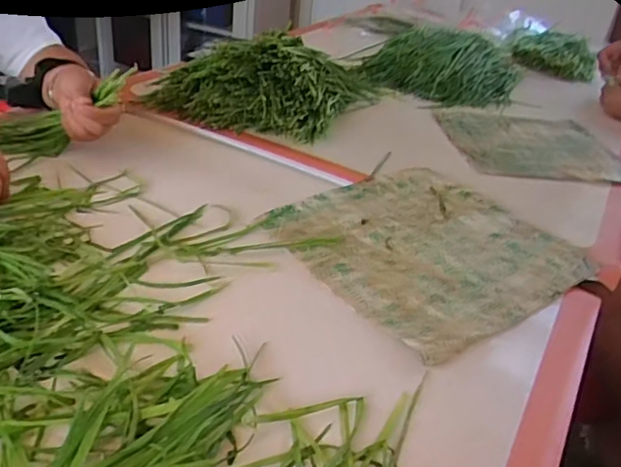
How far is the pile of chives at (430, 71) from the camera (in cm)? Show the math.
Opposite edges: (368, 56), (509, 101)
Actual size ≈ 29.6 cm
Apparent size = √((509 − 368)² + (101 − 56)²) = 148 px
Focal length ≈ 580 px
Depth = focal length × actual size ÷ apparent size = 580 × 29.6 ÷ 148 = 116.0 cm
